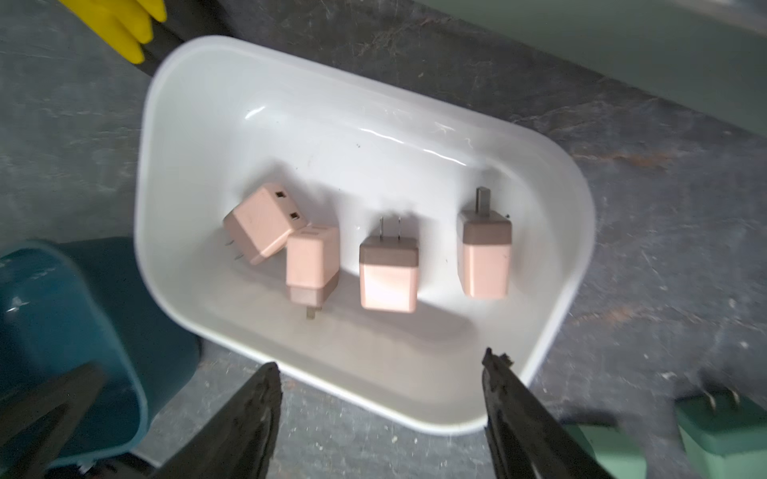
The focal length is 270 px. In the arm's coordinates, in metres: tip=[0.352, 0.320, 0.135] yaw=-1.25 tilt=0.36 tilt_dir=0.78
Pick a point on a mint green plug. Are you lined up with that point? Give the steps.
Mint green plug: at (603, 441)
Where the gripper would land: (401, 292)
Error right in the picture ≈ 0.145 m
Error up in the picture ≈ -0.100 m
Picture right, in the arm's axes = (cos(yaw), sin(yaw)) = (cos(-1.25), sin(-1.25)) = (0.315, -0.949)
Picture up, in the arm's axes = (-sin(yaw), cos(yaw)) = (0.949, 0.315)
Move = error right * picture right + error up * picture up = 0.145 * (0.315, -0.949) + (-0.100) * (0.949, 0.315) = (-0.049, -0.169) m
Goal = tip + move = (0.352, 0.320) + (-0.049, -0.169) = (0.303, 0.151) m
Distance to move = sqrt((-0.049)^2 + (-0.169)^2) = 0.176 m
Lined up (within 0.02 m)? 0.176 >= 0.02, so no
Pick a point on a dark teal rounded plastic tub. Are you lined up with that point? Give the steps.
Dark teal rounded plastic tub: at (81, 313)
Where the gripper would land: (401, 292)
Error right in the picture ≈ -0.338 m
Error up in the picture ≈ -0.056 m
Picture right, in the arm's axes = (cos(yaw), sin(yaw)) = (cos(-1.25), sin(-1.25)) = (0.315, -0.949)
Picture up, in the arm's axes = (-sin(yaw), cos(yaw)) = (0.949, 0.315)
Move = error right * picture right + error up * picture up = -0.338 * (0.315, -0.949) + (-0.056) * (0.949, 0.315) = (-0.160, 0.303) m
Goal = tip + move = (0.352, 0.320) + (-0.160, 0.303) = (0.192, 0.623) m
Distance to move = sqrt((-0.160)^2 + 0.303^2) = 0.343 m
Lined up (within 0.02 m)? 0.343 >= 0.02, so no
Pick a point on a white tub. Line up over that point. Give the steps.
White tub: at (254, 115)
Where the gripper would land: (401, 292)
Error right in the picture ≈ -0.119 m
Error up in the picture ≈ 0.118 m
Picture right, in the arm's axes = (cos(yaw), sin(yaw)) = (cos(-1.25), sin(-1.25)) = (0.315, -0.949)
Picture up, in the arm's axes = (-sin(yaw), cos(yaw)) = (0.949, 0.315)
Move = error right * picture right + error up * picture up = -0.119 * (0.315, -0.949) + 0.118 * (0.949, 0.315) = (0.074, 0.150) m
Goal = tip + move = (0.352, 0.320) + (0.074, 0.150) = (0.426, 0.470) m
Distance to move = sqrt(0.074^2 + 0.150^2) = 0.167 m
Already lined up (within 0.02 m)? 0.167 >= 0.02, so no
